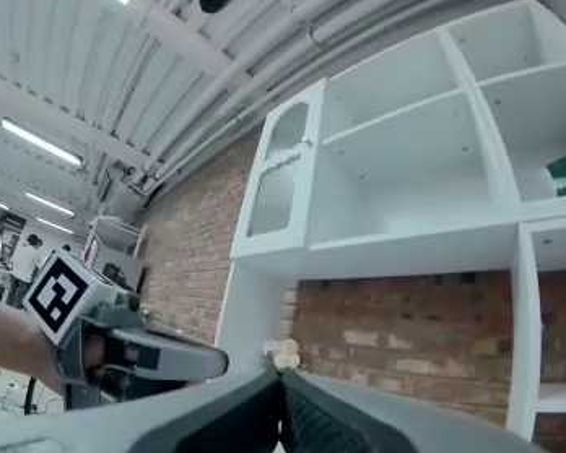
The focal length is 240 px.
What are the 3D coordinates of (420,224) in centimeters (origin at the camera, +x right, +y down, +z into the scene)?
(39.1, -0.9, 64.7)

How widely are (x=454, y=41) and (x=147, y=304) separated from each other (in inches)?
105.97

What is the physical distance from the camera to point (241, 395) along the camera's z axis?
80 millimetres

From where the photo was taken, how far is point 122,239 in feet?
10.583

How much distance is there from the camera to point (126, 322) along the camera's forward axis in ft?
0.670

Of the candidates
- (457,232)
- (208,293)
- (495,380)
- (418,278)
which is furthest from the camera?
(208,293)

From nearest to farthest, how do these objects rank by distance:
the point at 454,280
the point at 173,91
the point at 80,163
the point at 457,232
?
the point at 457,232
the point at 454,280
the point at 173,91
the point at 80,163

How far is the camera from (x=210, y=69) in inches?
68.86

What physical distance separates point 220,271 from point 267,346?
781 mm

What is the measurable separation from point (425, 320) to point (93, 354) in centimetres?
71.6

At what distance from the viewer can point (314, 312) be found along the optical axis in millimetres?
854

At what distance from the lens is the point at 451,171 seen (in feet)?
2.089

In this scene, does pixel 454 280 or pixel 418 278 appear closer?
pixel 454 280

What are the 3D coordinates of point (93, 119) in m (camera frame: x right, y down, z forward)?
(-2.419, -1.419, 2.583)

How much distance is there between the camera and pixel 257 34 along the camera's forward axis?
1.596 meters

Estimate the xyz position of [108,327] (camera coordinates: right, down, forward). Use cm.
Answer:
(-15.0, 8.4, 17.3)

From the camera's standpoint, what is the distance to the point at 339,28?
1.132 metres

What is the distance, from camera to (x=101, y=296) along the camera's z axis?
0.622ft

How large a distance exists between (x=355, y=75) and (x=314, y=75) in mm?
863

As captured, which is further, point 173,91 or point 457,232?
point 173,91

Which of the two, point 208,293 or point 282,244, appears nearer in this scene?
point 282,244

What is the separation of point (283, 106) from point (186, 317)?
1.384 meters

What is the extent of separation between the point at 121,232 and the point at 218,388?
3757 mm
